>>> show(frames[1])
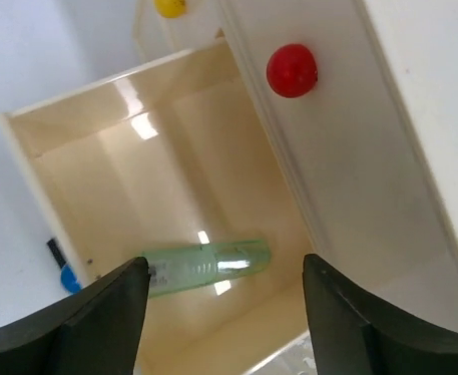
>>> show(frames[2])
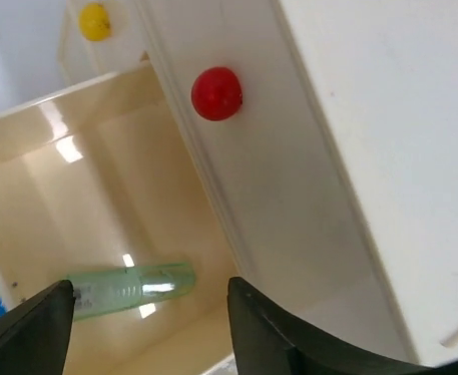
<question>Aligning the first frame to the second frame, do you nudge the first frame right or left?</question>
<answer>left</answer>
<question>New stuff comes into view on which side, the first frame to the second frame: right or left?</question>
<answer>right</answer>
